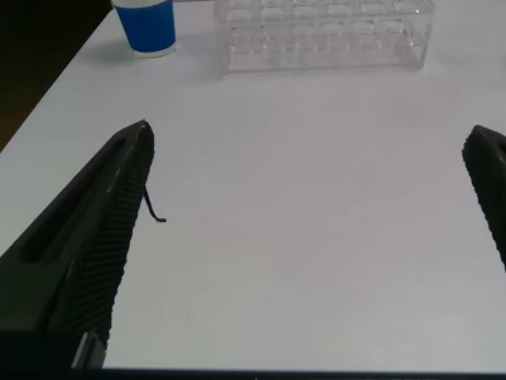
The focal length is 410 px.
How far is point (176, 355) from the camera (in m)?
0.242
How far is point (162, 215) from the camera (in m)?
0.323
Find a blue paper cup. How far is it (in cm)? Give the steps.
Pixel: (144, 3)
Endpoints: (117, 15), (172, 11)
Size in the image = √((172 − 117)² + (15 − 11)²) = 55 px
Actual size ≈ 6.6 cm
Distance = focal length × actual size ÷ size in the image = 410 × 6.6 ÷ 55 = 49.2 cm
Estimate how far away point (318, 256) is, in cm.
28.8
